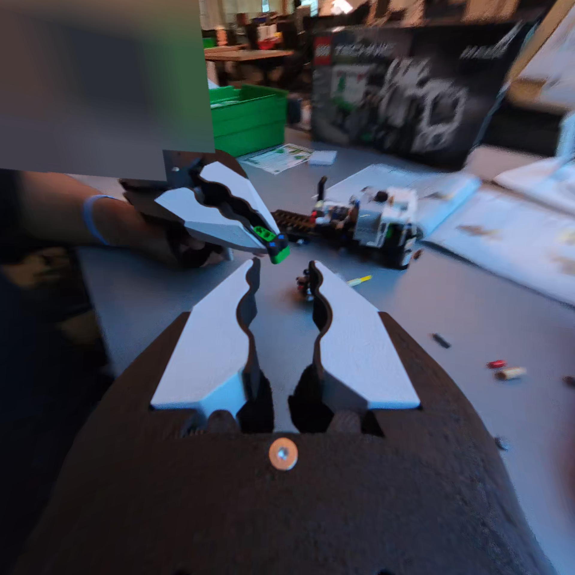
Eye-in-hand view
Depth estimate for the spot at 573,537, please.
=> 0.133 m
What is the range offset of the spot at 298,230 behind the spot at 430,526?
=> 0.293 m
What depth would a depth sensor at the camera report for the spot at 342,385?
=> 0.067 m
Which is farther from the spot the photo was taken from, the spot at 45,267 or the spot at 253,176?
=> the spot at 45,267
